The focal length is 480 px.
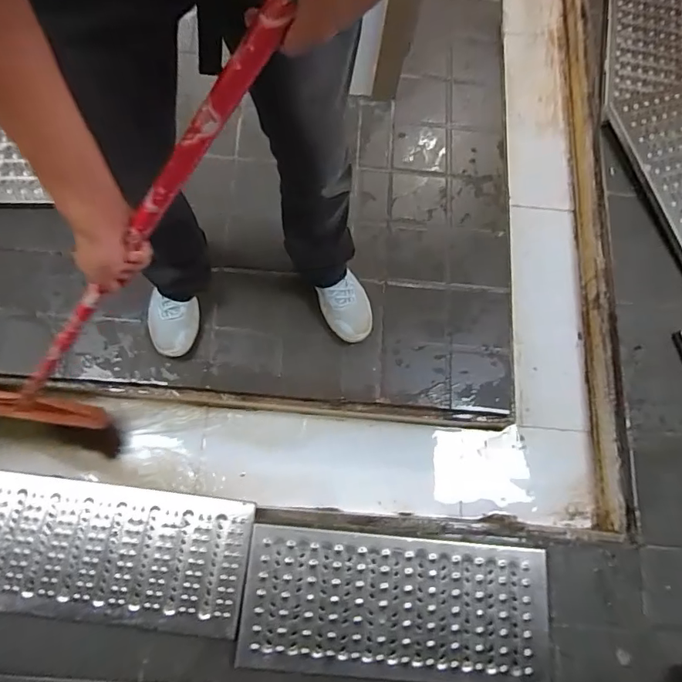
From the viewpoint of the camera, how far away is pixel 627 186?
3.961 ft

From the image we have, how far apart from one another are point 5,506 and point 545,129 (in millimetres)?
1600

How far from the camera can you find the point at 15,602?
32.04 inches

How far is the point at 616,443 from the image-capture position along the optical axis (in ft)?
3.38

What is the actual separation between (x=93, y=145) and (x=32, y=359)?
722mm

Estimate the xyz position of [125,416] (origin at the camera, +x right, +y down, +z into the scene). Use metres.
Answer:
(-0.478, 0.169, 1.031)

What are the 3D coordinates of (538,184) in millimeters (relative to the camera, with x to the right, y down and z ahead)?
(546, -434, 1357)

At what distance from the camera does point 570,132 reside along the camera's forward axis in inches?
53.44

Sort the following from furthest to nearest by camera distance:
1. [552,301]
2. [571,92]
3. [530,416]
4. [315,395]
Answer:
[571,92] > [552,301] > [530,416] > [315,395]

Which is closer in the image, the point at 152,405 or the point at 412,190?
the point at 152,405

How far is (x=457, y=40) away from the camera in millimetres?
1330

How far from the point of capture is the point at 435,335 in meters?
1.06

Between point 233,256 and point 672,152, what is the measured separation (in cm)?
109.5

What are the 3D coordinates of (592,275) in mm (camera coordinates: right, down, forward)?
(613, -158, 1186)

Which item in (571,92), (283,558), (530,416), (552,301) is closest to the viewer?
(283,558)

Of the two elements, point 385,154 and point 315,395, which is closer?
point 315,395

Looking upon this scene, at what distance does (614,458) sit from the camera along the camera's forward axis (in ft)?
3.38

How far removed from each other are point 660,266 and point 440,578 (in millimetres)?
877

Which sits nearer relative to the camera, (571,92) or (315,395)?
(315,395)

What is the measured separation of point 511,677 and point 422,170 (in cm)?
108.2

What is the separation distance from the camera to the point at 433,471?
107.6 centimetres

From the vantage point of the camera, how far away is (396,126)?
4.001 ft

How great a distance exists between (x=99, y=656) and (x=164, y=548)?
217mm
